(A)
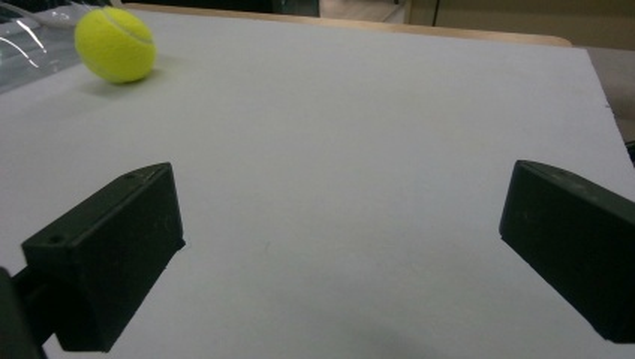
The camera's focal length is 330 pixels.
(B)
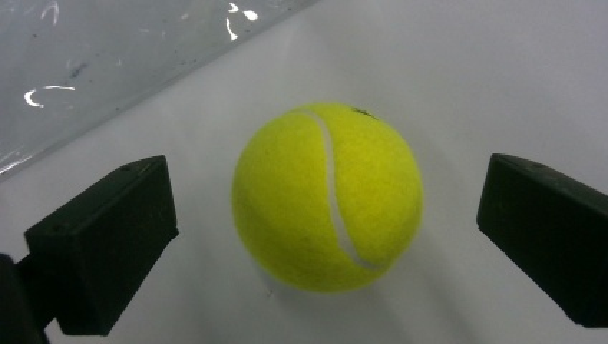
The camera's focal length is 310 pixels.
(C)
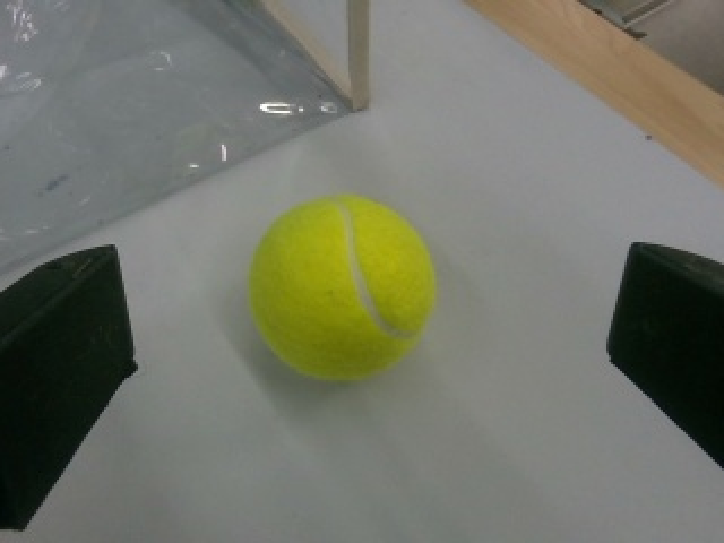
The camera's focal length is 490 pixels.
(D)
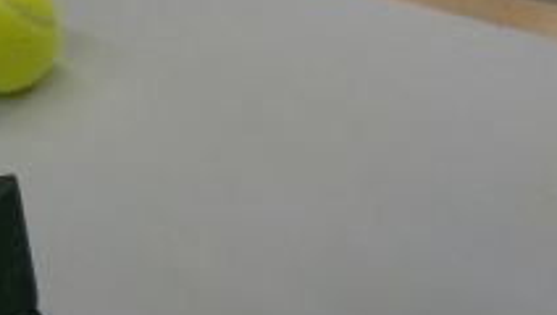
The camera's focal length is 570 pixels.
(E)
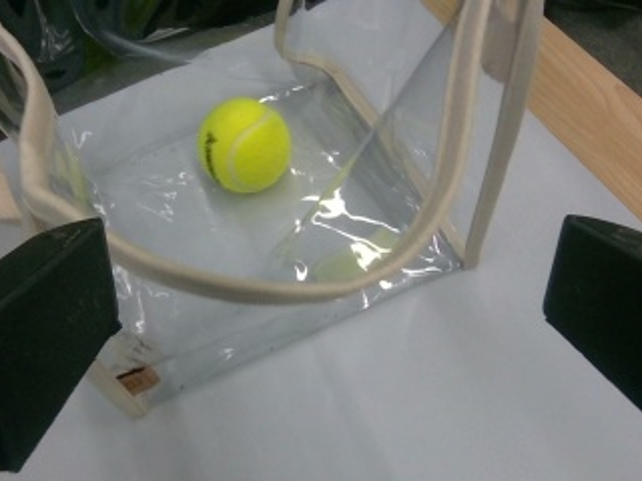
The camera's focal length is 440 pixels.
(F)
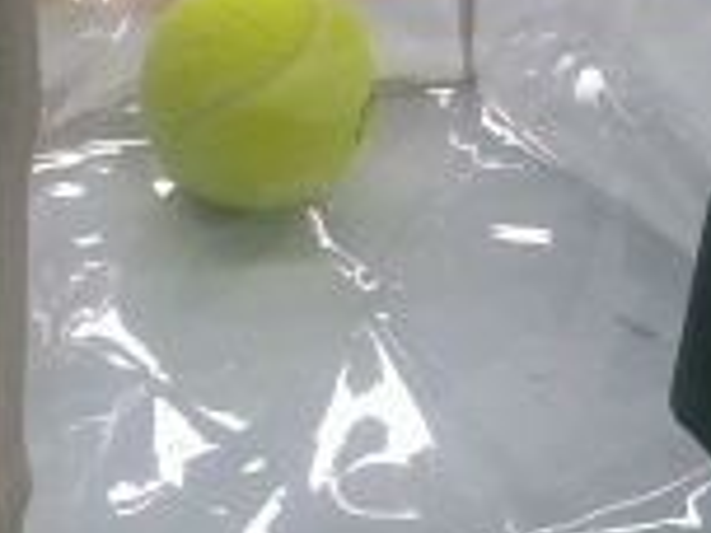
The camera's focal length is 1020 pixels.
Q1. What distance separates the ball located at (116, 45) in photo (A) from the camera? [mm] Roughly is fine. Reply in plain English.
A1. The ball located at (116, 45) in photo (A) sits about 289 mm away.

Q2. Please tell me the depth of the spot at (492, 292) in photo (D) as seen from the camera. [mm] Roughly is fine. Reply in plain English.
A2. It's about 212 mm away.

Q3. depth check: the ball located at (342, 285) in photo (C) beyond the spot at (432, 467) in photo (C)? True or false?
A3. false

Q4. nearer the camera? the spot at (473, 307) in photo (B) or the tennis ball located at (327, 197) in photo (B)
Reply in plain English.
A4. The tennis ball located at (327, 197) in photo (B) is nearer.

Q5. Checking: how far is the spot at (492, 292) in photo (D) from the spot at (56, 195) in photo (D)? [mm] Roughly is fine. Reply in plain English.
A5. approx 185 mm

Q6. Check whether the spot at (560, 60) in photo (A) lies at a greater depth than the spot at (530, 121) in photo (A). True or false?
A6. true

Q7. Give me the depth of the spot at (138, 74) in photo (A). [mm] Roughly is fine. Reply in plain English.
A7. Around 314 mm.

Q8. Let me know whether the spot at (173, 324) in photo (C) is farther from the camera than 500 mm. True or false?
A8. false

